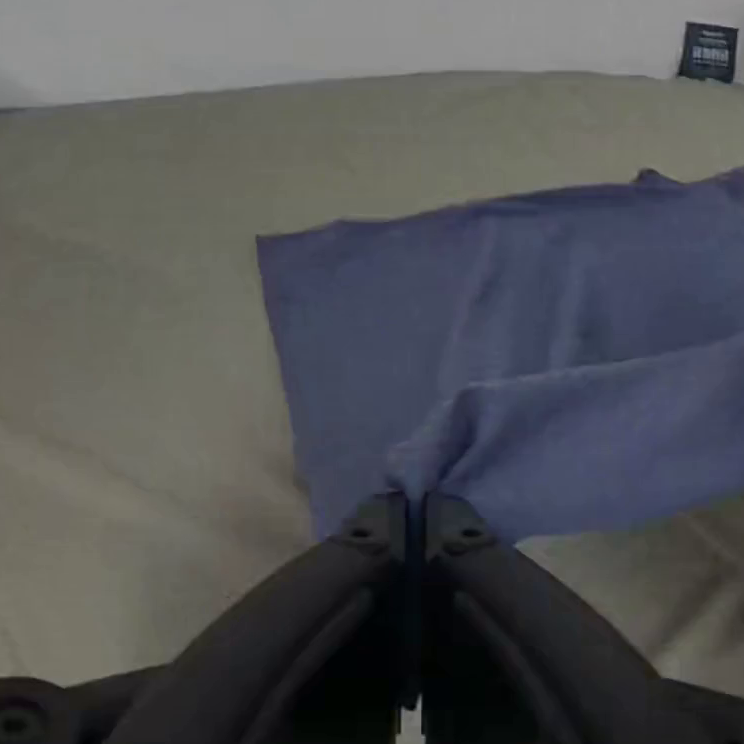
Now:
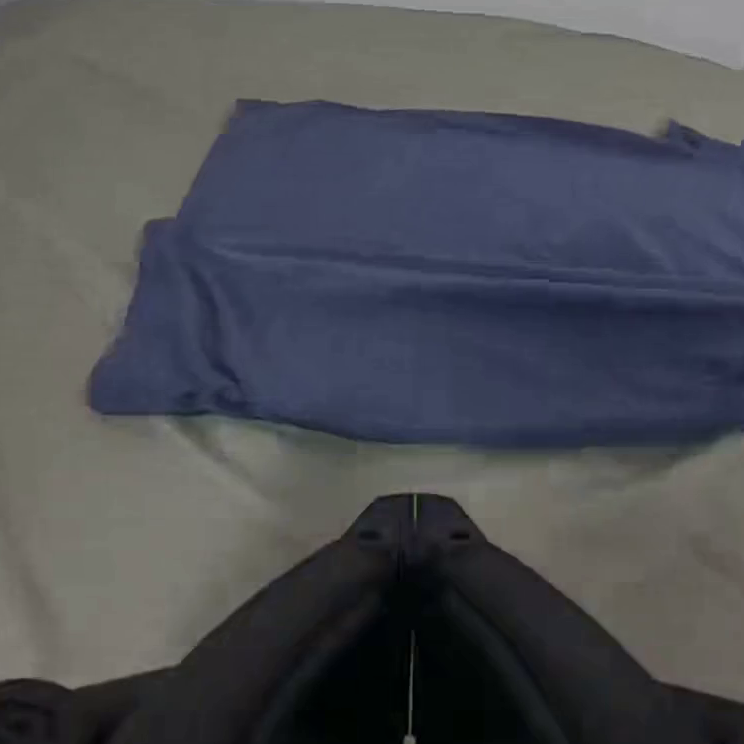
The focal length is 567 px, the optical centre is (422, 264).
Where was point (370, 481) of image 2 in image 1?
hidden
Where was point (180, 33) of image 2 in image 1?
[123, 161]
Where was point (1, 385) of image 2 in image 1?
hidden
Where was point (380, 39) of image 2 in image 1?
[339, 130]
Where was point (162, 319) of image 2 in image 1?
hidden
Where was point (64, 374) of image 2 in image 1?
hidden
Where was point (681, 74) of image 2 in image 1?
[627, 103]
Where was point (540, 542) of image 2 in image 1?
[739, 656]
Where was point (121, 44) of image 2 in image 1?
[65, 188]
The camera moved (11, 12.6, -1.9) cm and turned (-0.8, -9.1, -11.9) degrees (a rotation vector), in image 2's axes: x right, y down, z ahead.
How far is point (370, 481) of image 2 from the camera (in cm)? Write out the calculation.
In image 1: hidden, so can't triangulate
Estimated depth ≈ 24.3 cm
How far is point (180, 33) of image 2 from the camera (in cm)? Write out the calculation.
In image 1: (123, 161)
Lens distortion: too large to triangulate
Estimated depth ≈ 73.9 cm
